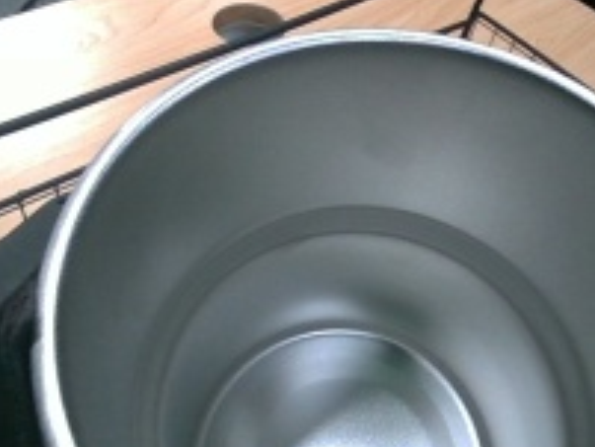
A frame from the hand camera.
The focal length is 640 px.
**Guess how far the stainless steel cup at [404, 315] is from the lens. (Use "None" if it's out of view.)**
11.3 cm

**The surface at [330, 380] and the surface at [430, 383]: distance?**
1.8 cm

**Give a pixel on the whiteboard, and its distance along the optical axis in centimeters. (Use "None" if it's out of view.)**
None

